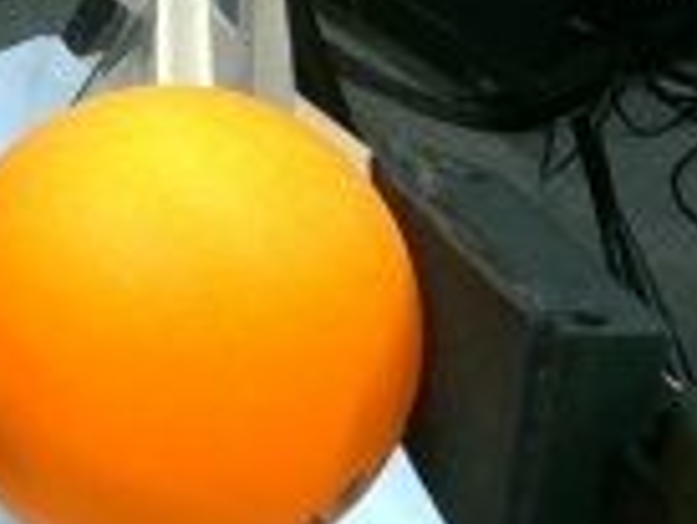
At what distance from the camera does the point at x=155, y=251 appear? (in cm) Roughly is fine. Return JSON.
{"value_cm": 8}
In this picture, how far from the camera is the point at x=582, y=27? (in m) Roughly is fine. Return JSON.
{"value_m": 1.69}
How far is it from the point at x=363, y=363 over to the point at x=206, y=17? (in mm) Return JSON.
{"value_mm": 104}
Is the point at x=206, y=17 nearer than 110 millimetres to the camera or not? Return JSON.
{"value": false}
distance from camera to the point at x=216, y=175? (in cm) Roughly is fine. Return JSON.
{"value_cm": 9}
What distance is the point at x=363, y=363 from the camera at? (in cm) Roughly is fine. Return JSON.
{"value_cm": 9}
